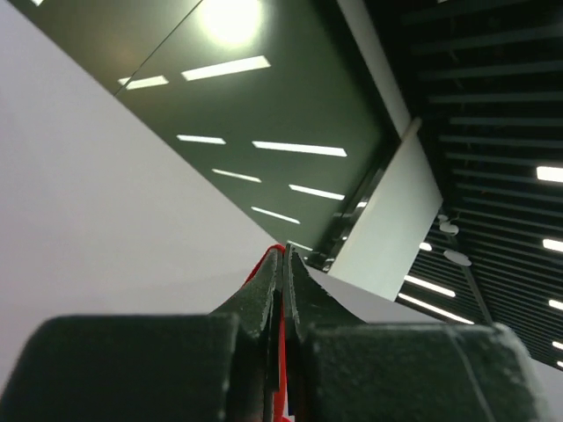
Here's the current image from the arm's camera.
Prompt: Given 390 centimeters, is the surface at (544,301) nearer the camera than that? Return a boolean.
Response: true

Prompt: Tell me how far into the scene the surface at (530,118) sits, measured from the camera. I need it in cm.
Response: 147.3

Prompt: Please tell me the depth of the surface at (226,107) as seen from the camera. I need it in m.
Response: 1.238

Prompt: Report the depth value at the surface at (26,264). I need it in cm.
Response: 77.2

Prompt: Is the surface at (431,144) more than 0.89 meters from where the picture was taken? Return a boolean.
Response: true

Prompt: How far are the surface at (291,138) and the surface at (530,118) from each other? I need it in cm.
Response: 104.0

